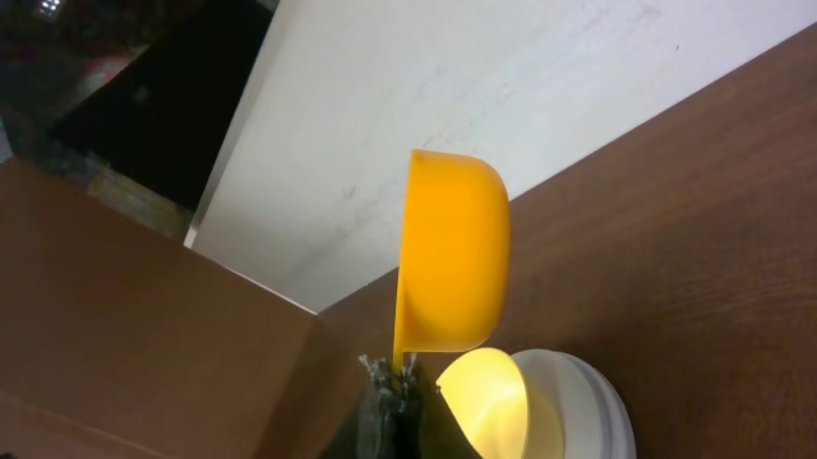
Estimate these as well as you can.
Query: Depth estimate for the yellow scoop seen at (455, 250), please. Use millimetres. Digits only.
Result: 105
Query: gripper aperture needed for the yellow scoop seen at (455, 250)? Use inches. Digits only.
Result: 1.1
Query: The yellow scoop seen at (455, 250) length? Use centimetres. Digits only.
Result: 5.4
